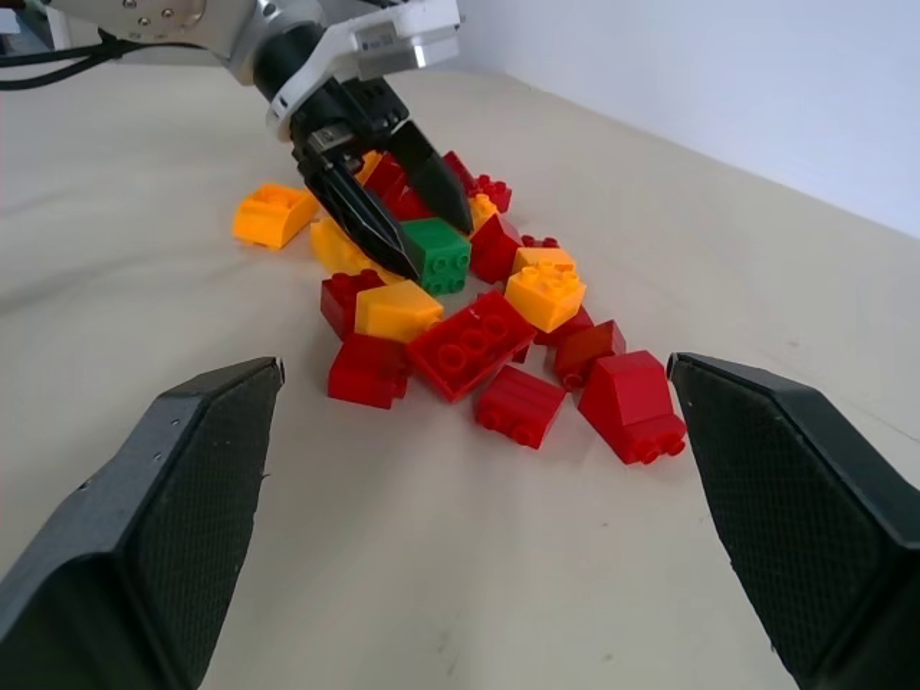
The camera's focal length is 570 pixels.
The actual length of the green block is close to 0.04 meters.
